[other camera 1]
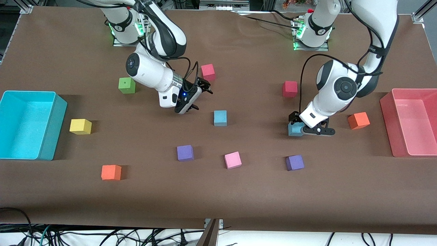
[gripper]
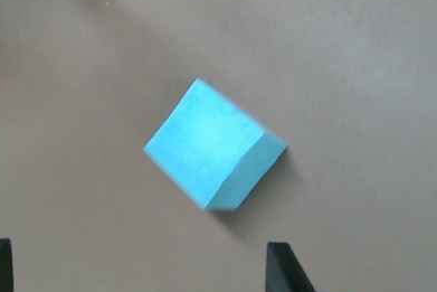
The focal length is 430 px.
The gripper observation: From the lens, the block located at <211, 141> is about 27.1 cm away.
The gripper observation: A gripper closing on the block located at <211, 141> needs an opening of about 8.0 cm.
